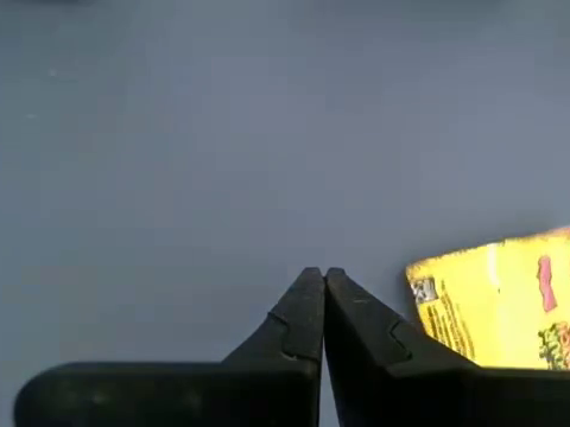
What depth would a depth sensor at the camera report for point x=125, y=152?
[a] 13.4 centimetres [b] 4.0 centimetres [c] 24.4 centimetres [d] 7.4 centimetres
a
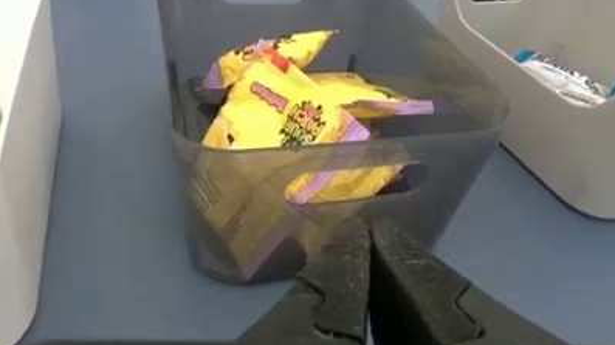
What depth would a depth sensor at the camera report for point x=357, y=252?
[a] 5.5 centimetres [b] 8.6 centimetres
b
